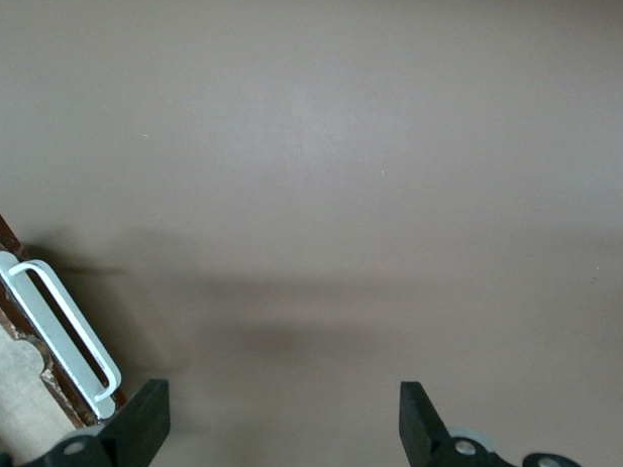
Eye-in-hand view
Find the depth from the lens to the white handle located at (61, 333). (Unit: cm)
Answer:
42.4 cm
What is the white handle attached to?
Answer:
The white handle is on a brown-edged piece with a pale panel at the left of the view.
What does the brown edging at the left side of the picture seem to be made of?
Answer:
Wood, by the look of it
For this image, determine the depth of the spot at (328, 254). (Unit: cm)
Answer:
57.8 cm
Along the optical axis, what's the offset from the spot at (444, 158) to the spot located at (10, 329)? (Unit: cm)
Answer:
-15.9 cm
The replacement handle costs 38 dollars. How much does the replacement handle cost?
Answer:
38 dollars
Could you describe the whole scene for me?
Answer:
A plain greyish-beige surface fills most of the view, with soft shadows across its lower part. At the left is part of a brown-edged object with a pale panel and a white handle. Two black gripper fingers reach in from the bottom edge.
